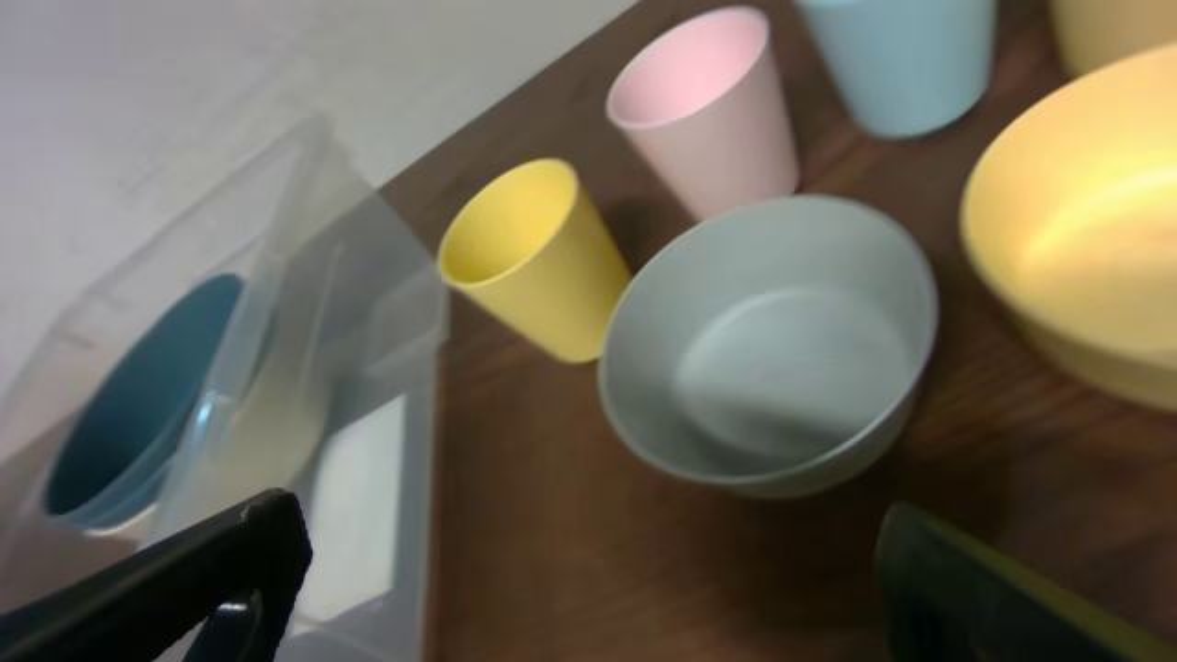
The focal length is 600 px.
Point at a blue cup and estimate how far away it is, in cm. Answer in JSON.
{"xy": [905, 48], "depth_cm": 23.7}
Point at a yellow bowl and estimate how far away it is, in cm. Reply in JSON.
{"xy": [1069, 212], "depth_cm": 21.2}
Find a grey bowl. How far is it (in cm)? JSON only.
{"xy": [769, 339], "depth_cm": 25.5}
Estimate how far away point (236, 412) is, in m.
0.221
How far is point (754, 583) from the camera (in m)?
0.204
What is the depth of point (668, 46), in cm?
28.7
